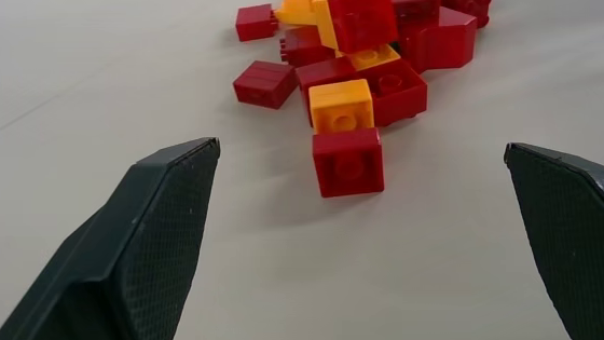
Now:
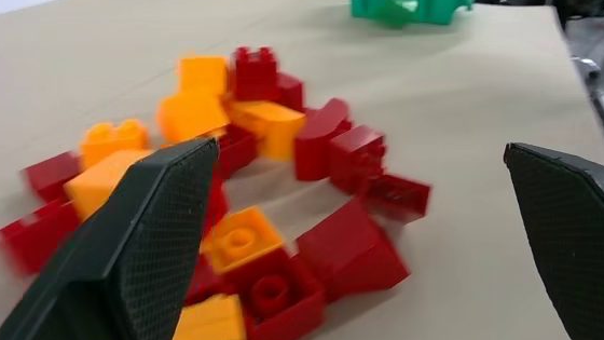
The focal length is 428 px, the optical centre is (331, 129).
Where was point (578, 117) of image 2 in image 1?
out of view
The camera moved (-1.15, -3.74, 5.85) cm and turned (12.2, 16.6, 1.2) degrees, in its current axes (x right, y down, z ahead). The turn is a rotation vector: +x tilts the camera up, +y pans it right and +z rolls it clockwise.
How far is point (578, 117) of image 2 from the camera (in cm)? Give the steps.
Same point in image 1: out of view, so can't triangulate
Estimated depth ≈ 33.2 cm
